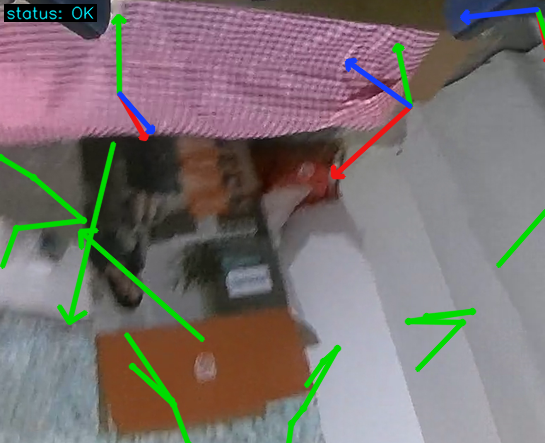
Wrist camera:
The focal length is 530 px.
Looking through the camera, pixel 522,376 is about 4.4 ft away.
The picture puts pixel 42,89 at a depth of 1.6 ft.
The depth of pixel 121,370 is 3.5 ft.
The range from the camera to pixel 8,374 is 5.1 ft.
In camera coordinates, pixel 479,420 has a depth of 4.7 ft.
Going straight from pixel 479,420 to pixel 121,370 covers 3.4 ft.
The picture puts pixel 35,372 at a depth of 5.2 ft.
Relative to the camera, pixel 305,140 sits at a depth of 5.1 ft.
